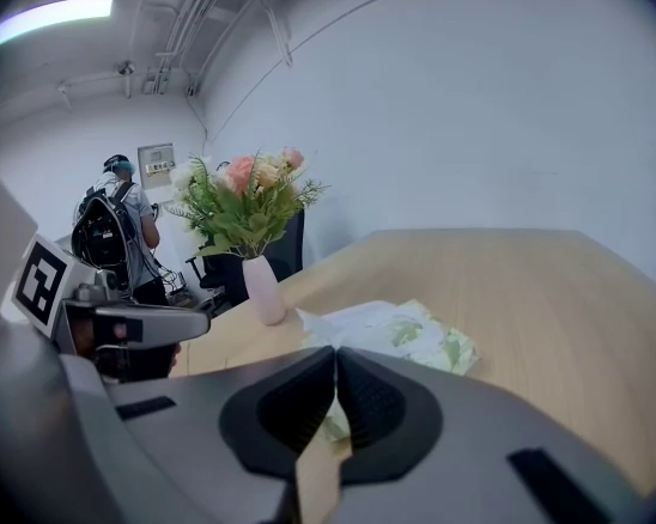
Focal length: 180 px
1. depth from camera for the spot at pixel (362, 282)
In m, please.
It's 0.409 m away.
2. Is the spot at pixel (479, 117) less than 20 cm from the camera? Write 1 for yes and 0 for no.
0
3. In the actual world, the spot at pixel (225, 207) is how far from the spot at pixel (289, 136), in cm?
126.0 cm
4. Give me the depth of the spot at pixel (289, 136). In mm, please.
It's roughly 1171 mm from the lens.
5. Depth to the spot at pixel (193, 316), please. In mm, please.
About 154 mm from the camera.
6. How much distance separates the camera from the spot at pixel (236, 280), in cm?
The camera is 93.5 cm from the spot at pixel (236, 280).
